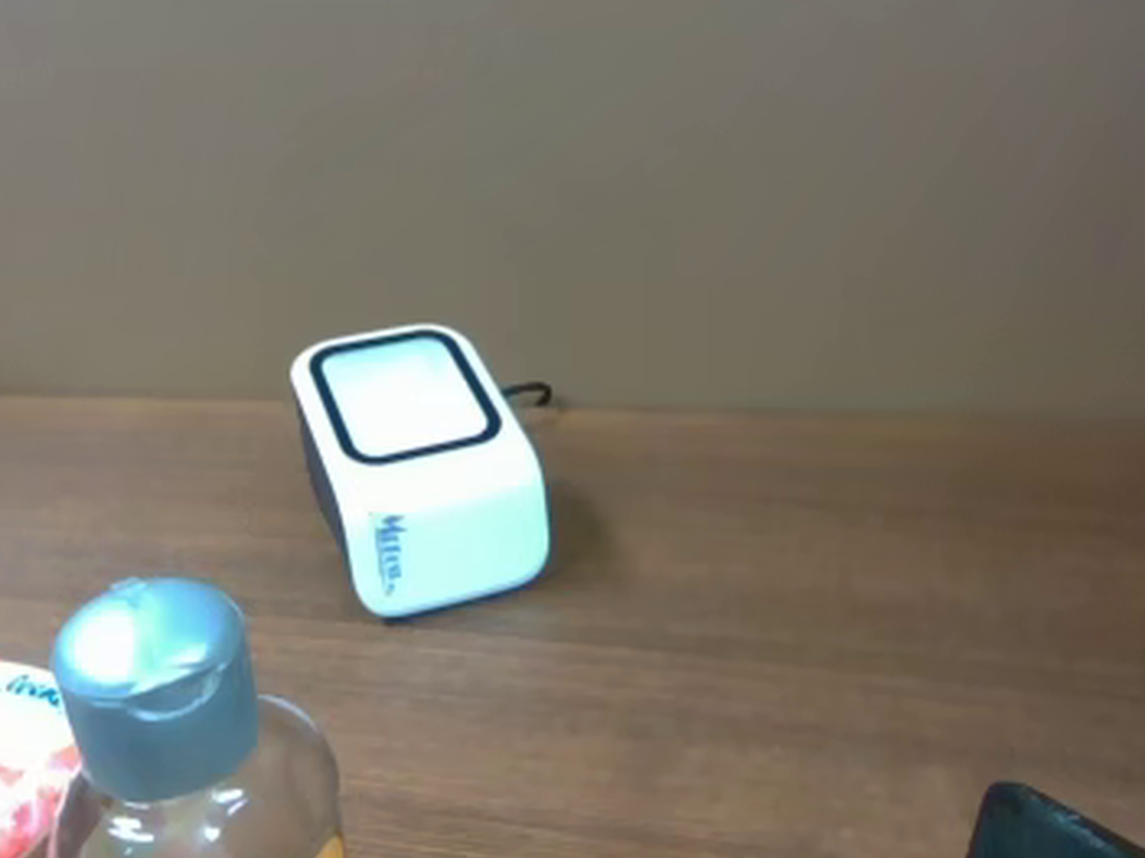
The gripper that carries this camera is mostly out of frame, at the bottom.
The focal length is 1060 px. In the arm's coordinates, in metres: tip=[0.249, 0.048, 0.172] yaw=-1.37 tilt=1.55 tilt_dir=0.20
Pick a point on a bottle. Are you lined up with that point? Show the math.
Bottle: at (194, 856)
Spot straight below the gripper: below the image
Error right in the image ≈ -0.046 m
Error up in the image ≈ 0.057 m
Image right, in the arm's axes = (cos(yaw), sin(yaw)) = (cos(-1.37), sin(-1.37)) = (0.199, -0.980)
Image up, in the arm's axes = (-sin(yaw), cos(yaw)) = (0.980, 0.199)
Move = error right * image right + error up * image up = -0.046 * (0.199, -0.980) + 0.057 * (0.980, 0.199) = (0.047, 0.056) m
New position = tip + move = (0.249, 0.048) + (0.047, 0.056) = (0.296, 0.104) m
Length of the move = sqrt(0.047^2 + 0.056^2) = 0.073 m
Lined up (within 0.02 m)? 0.073 >= 0.02, so no
